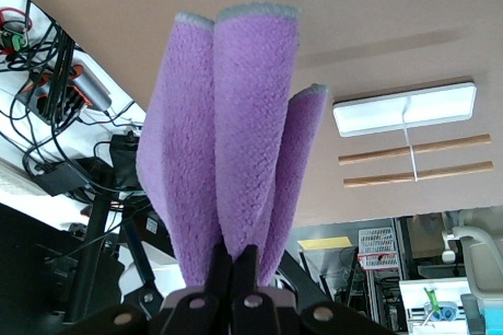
[request] Length of the purple towel seen at (x=176, y=147) (longest side) (m)?
[reply] 0.094 m.
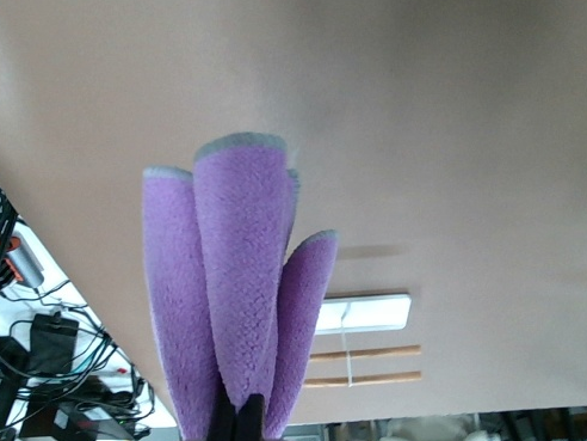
[request] Length of the purple cloth seen at (x=240, y=170) (longest side) (m)?
[reply] 0.090 m.
